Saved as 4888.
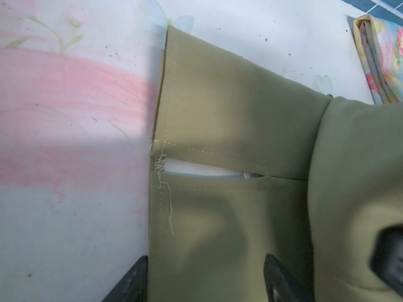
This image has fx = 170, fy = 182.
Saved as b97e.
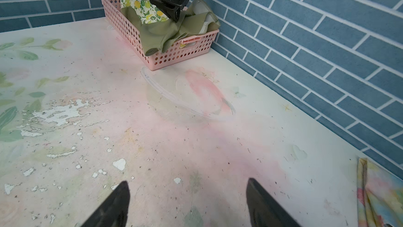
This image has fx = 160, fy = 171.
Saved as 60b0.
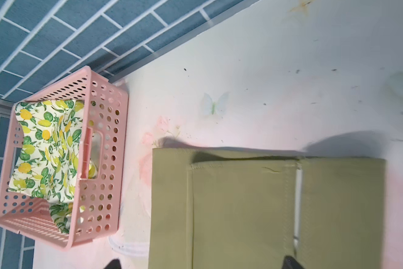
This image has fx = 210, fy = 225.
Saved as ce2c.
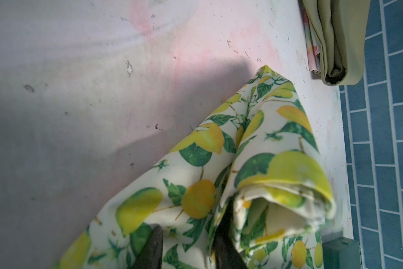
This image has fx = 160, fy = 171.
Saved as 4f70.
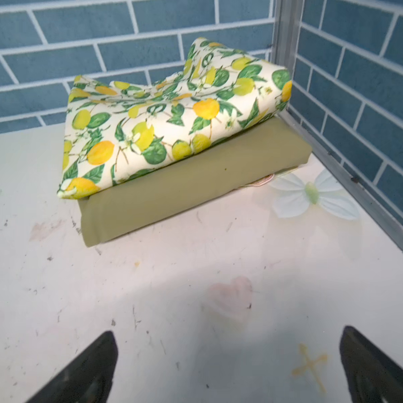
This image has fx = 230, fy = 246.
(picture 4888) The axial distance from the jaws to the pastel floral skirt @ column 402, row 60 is 0.252 m.
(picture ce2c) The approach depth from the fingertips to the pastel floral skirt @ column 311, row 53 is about 0.262 m.
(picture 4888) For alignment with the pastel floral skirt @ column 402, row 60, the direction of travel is right.
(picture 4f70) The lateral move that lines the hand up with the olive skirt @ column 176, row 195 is 0.042 m left.
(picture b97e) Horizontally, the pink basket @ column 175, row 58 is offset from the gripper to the left.
